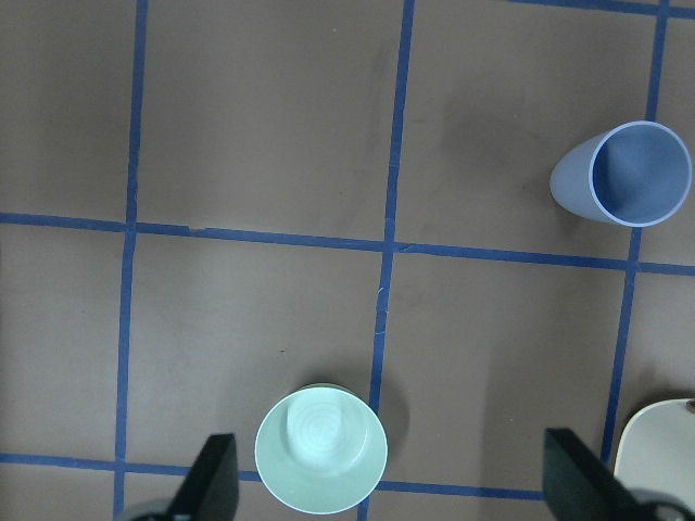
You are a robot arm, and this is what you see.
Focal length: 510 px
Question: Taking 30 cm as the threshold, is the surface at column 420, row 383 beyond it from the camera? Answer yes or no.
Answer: yes

